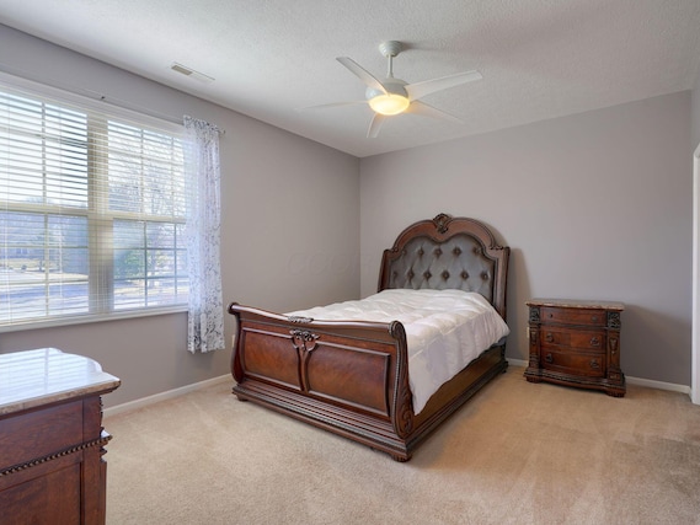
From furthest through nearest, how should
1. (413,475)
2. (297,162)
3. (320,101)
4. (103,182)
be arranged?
(297,162) > (320,101) > (103,182) > (413,475)

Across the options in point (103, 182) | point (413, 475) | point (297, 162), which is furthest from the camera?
point (297, 162)

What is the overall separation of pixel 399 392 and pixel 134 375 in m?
2.25

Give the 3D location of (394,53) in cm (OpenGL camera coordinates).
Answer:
(31, 146, -251)

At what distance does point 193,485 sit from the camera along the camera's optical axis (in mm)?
2013

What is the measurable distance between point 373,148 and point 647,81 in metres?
2.93

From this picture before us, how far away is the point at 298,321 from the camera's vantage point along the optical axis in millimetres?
2652

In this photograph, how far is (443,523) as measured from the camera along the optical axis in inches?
65.5

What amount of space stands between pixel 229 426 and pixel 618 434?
2.75 meters

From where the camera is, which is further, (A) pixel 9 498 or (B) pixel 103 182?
(B) pixel 103 182

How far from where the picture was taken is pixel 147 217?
124 inches

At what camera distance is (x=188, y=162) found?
3352mm

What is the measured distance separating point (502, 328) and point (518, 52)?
2512mm

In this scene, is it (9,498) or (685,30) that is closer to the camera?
(9,498)

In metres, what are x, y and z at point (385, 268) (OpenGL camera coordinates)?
(0.49, -0.08, -4.86)

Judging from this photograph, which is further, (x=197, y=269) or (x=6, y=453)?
(x=197, y=269)

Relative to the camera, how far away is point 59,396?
3.35 ft

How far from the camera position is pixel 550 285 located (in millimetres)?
3823

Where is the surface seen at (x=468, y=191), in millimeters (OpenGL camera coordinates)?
(1451, 873, -4355)

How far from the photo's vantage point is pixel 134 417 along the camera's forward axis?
2.86 metres

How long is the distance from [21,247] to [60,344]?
723mm

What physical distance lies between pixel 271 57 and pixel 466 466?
3.07 m

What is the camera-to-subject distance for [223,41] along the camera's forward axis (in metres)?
2.52
